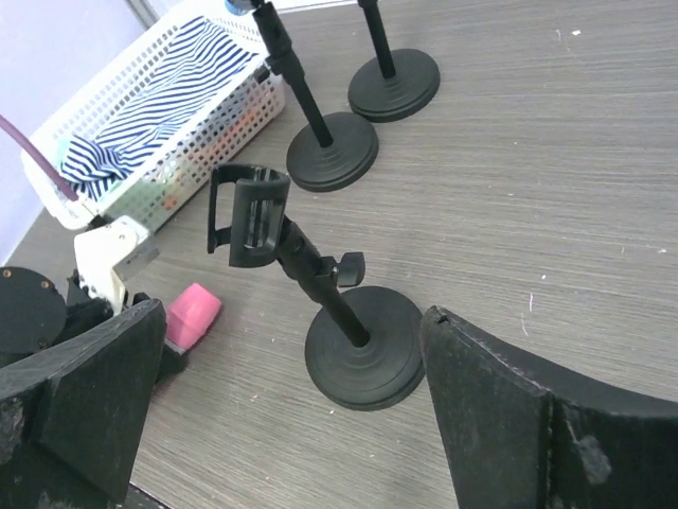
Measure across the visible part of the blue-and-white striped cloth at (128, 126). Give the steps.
True span ≈ 28.7 cm
Edge pixels: (69, 183), (226, 34)
Span in the image = sqrt((226 - 69)^2 + (183 - 34)^2) = 216 px
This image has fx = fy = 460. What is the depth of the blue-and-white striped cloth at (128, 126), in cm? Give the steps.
Distance = focal length * true span / span in the image = 460 * 28.7 / 216 = 61.1 cm
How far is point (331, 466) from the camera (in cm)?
37.0
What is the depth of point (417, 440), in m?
0.355
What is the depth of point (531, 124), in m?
0.459
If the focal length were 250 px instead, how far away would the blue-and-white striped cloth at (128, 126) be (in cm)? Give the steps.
Distance = focal length * true span / span in the image = 250 * 28.7 / 216 = 33.2 cm
